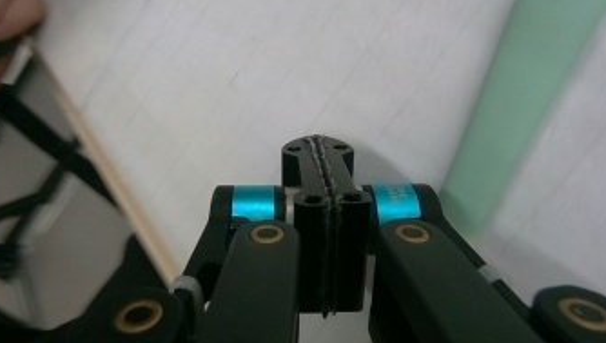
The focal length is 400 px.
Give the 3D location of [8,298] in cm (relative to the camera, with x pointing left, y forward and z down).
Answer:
(103.6, 132.2, 44.8)

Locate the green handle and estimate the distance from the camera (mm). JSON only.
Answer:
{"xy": [543, 55], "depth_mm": 93}

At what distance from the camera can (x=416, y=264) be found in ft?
0.203

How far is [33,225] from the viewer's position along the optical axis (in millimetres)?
1363

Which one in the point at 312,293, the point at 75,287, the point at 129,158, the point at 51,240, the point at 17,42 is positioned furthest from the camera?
the point at 51,240

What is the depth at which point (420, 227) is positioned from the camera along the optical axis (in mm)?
71

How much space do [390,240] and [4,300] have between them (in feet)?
5.601

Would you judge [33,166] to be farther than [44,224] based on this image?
Yes

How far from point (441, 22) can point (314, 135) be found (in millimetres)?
46

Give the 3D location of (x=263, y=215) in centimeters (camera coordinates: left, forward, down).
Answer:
(0.8, 8.2, 0.9)

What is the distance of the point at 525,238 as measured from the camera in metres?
0.086

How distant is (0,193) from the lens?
1537mm

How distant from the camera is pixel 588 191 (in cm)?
8.3

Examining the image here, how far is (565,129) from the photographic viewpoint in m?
0.087

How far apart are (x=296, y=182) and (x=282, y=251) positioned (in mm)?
33

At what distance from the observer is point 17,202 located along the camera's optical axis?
4.236 feet

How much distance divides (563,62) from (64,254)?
143.3cm

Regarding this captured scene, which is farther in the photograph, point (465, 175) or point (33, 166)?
point (33, 166)
